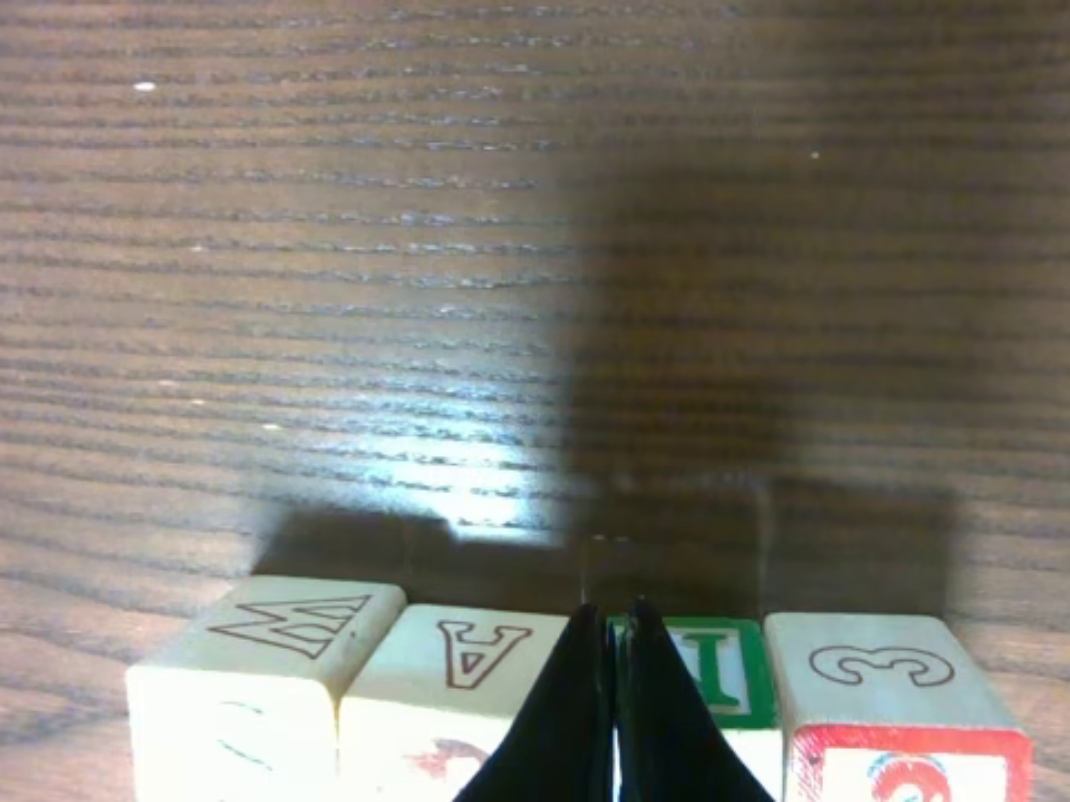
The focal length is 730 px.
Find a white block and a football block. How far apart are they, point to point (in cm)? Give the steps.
White block: at (239, 687), depth ~ 9.7 cm
Football block: at (899, 722), depth ~ 9.1 cm
Gap in the image plane ~ 8.6 cm
Depth gap = 9.7 - 9.1 = 0.6 cm
Distance = sqrt(gap in the image plane**2 + depth gap**2) = sqrt(8.6**2 + 0.6**2) = 8.6 cm
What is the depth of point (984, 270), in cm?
10.9
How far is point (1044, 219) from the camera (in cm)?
10.7
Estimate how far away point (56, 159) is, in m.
0.119
